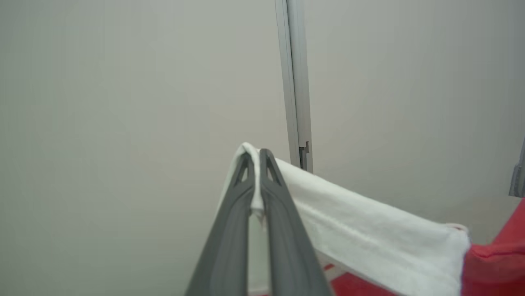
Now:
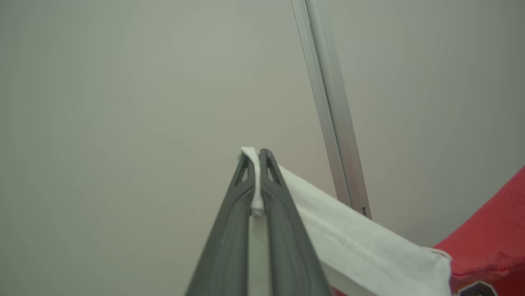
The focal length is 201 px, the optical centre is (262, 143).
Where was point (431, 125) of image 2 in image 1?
[364, 78]
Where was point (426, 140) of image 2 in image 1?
[358, 91]
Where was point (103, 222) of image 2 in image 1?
[95, 136]
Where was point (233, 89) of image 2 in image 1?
[201, 32]
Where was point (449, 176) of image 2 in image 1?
[373, 120]
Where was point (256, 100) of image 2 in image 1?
[221, 44]
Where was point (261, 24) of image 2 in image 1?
out of view
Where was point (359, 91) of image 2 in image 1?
[308, 44]
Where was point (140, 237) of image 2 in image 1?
[127, 150]
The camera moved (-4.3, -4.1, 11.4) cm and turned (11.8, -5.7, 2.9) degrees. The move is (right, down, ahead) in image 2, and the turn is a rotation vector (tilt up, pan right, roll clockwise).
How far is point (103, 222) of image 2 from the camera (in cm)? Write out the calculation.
In image 1: (95, 136)
Lens distortion: small
With the camera's turn undone = (95, 136) rotated by (-11.8, 5.7, -2.9) degrees = (125, 184)
Parallax in y = 184 − 222 = -38 px
Pixels from centre = 184 − 143 = 41 px
Depth = (focal length × move down − pixels from centre × move ahead) ÷ parallax = (201 × (-4.1) − 41 × 11.4) ÷ (-38) = (-824.1 − 467.4) ÷ (-38) = -1291.5 ÷ (-38) = 34.0 cm
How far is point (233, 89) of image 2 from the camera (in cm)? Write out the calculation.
In image 1: (201, 32)
Lens distortion: small
With the camera's turn undone = (201, 32) rotated by (-11.8, 5.7, -2.9) degrees = (222, 85)
Parallax in x = 222 − 233 = -11 px
Pixels from centre = 222 − 262 = -40 px
Depth = (focal length × move right − pixels from centre × move ahead) ÷ parallax = (201 × (-4.3) − (-40) × 11.4) ÷ (-11) = (-864.3 − (-456)) ÷ (-11) = -408.3 ÷ (-11) = 37.1 cm
